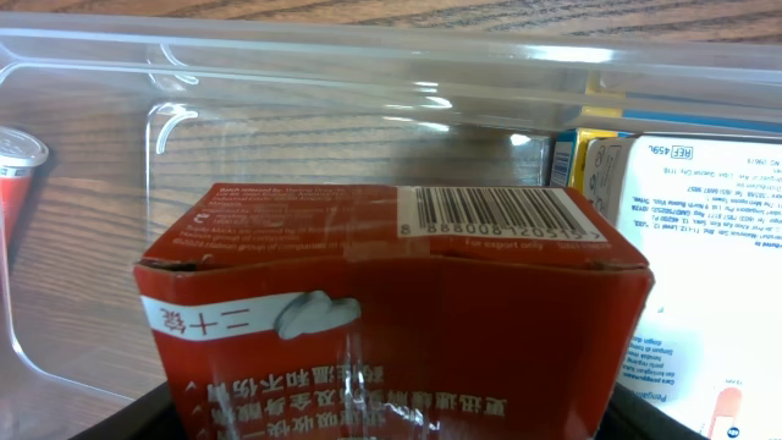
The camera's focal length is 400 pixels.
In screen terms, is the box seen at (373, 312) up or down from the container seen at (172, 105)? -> Down.
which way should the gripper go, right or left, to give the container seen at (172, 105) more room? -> Right.
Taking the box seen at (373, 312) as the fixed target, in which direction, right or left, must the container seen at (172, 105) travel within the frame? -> Right.
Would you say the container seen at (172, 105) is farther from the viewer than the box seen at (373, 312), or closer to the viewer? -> Farther.
